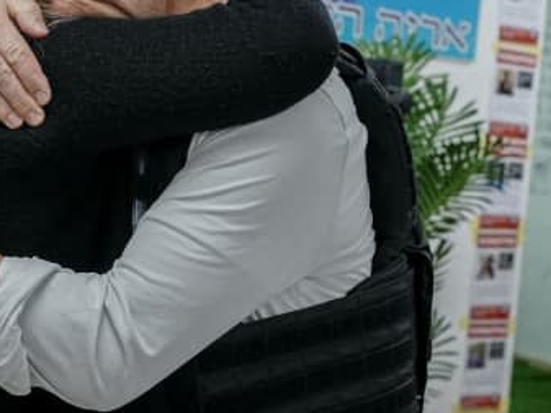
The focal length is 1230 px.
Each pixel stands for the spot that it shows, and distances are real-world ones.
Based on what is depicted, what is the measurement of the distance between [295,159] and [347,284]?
239 millimetres

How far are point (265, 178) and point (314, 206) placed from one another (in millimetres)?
77

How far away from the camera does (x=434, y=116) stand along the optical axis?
4211 mm

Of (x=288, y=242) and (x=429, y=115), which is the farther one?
(x=429, y=115)

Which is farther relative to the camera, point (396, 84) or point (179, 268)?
point (396, 84)

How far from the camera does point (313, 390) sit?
4.48 ft

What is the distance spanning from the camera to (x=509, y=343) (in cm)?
474

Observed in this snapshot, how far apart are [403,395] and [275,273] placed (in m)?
0.34

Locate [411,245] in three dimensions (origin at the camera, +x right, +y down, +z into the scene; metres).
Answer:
(0.17, 0.05, 1.53)

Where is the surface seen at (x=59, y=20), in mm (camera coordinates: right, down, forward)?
(-214, -185, 1215)

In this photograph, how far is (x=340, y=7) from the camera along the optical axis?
4028 mm

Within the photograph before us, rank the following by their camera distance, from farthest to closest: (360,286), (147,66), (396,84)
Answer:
(396,84)
(360,286)
(147,66)

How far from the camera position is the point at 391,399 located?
4.82 ft

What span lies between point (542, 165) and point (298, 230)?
6.13 metres

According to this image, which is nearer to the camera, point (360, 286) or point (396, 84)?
point (360, 286)

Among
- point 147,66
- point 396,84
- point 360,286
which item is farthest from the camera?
point 396,84

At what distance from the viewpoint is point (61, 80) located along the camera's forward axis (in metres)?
1.15

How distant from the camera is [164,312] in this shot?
1.15 metres

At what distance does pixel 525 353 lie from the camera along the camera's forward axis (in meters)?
7.49

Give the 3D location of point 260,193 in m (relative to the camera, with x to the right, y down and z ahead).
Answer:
(-0.01, -0.01, 1.19)

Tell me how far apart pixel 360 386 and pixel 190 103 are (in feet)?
1.46

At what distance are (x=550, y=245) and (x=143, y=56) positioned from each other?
630 centimetres

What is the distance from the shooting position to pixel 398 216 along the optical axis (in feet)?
4.81
